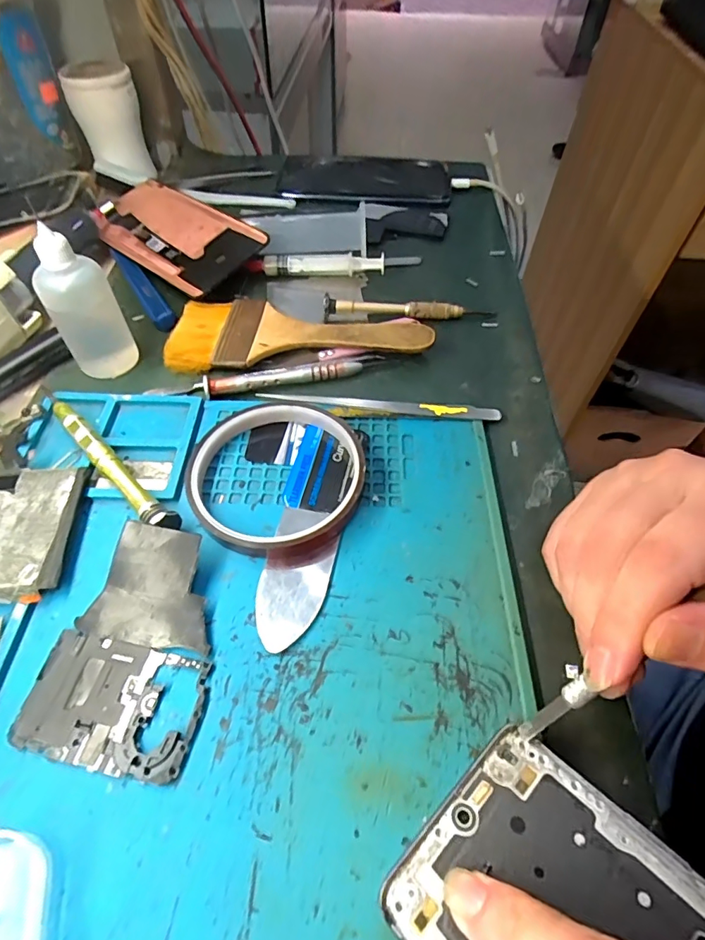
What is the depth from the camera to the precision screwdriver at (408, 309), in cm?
31.8
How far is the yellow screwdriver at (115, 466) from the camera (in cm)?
23.7
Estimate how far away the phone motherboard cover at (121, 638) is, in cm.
19.0
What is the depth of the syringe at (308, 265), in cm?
34.7
